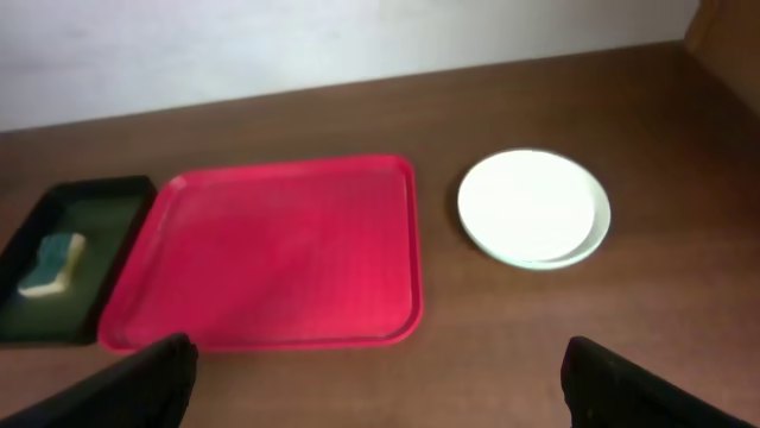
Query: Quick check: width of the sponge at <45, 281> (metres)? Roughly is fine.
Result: Roughly 0.05 metres.
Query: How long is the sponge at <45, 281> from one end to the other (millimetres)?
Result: Roughly 96 millimetres at its longest.
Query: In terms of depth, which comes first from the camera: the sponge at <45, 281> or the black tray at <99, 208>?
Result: It's the sponge.
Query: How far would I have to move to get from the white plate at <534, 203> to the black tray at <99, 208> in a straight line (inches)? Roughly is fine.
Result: Straight line: 27 inches.
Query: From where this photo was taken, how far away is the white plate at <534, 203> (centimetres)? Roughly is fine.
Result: That's 53 centimetres.
